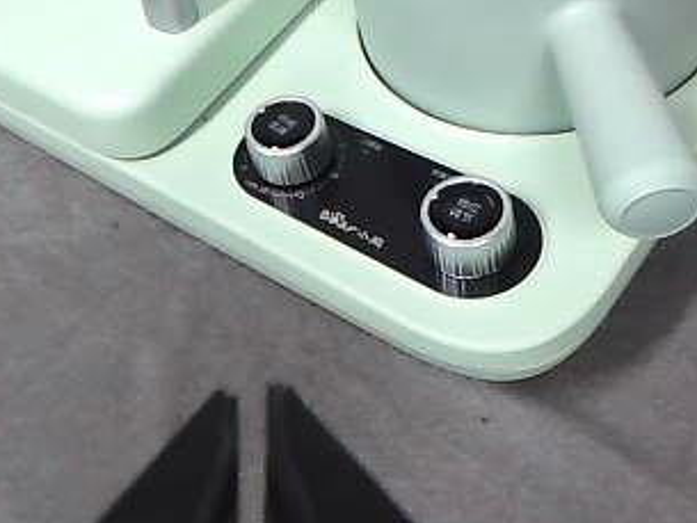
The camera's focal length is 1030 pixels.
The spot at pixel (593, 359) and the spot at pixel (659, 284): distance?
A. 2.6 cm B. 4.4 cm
B.
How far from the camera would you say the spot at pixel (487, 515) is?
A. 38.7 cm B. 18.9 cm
A.
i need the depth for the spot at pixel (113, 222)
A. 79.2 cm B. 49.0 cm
B.
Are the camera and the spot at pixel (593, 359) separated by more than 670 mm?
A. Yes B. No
B.
